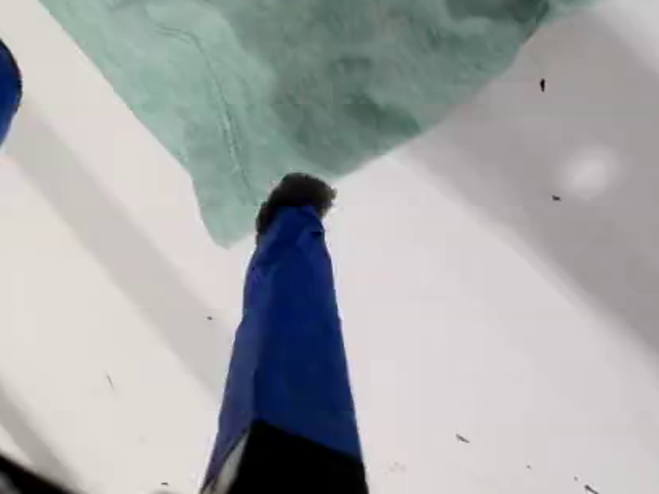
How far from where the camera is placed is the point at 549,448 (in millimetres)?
209

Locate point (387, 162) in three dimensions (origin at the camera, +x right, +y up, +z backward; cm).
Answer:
(1.4, 2.0, -18.9)

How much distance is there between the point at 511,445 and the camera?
0.703 feet

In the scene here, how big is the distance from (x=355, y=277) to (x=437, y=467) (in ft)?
0.210

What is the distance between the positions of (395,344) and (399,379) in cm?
1.2

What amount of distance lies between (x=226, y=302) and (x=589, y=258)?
4.79 inches

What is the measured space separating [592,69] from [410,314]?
78mm

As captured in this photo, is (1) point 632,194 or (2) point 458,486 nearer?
(1) point 632,194

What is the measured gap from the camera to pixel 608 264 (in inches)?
6.95

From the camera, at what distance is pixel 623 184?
0.545ft

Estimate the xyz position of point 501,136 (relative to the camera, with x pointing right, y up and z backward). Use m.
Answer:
(0.037, 0.024, -0.173)

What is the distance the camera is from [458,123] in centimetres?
17.6

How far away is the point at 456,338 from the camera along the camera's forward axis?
0.673 feet

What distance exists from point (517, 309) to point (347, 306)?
0.153ft

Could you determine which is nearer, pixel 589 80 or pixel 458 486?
pixel 589 80

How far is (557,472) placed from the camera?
0.695ft

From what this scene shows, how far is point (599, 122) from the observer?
0.162 metres

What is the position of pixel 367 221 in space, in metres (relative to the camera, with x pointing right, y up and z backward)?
(0.009, 0.006, -0.201)

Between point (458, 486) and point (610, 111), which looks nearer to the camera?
point (610, 111)

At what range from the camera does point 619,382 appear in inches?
7.49
